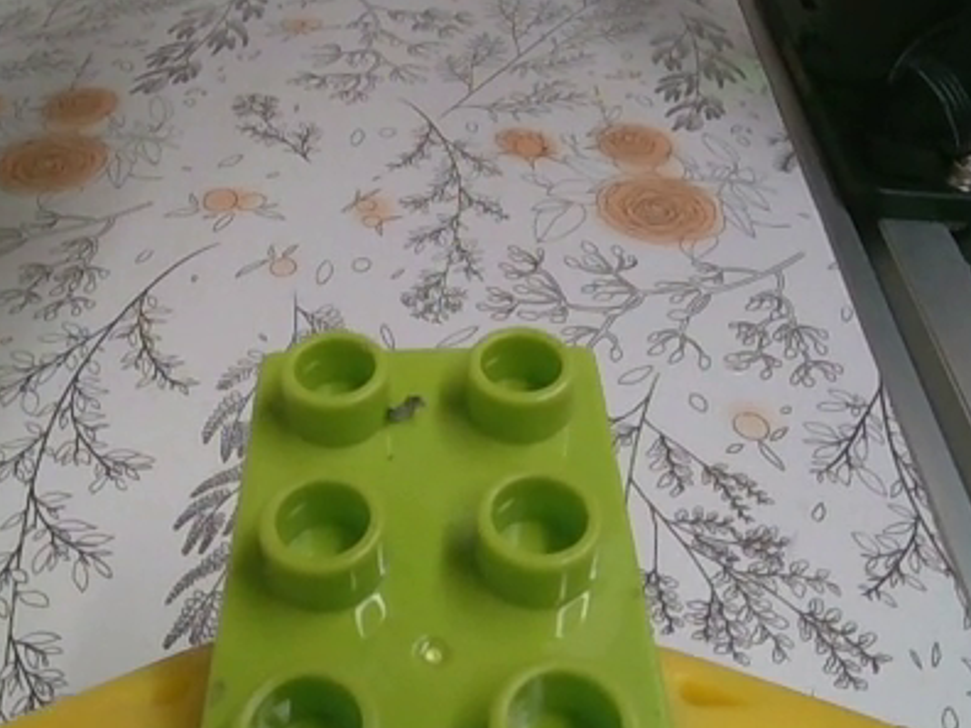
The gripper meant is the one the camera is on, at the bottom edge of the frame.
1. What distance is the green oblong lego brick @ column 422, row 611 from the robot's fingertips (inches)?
1.0 in.
